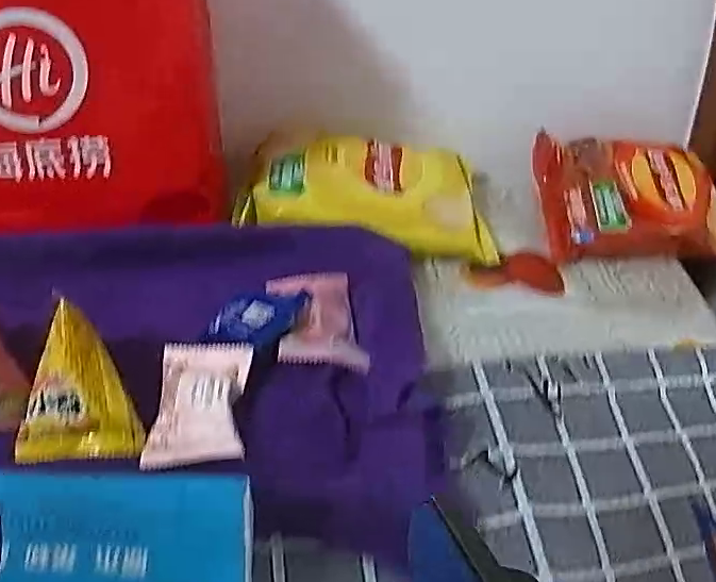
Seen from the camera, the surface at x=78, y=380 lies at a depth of 31.2 cm.
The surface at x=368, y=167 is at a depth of 48.8 cm.
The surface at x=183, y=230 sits 42.9 cm from the camera.
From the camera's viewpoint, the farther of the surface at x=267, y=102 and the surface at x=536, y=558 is the surface at x=267, y=102.
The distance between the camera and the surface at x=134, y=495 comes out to 24.4 cm.
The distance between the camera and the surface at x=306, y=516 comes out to 28.9 cm.
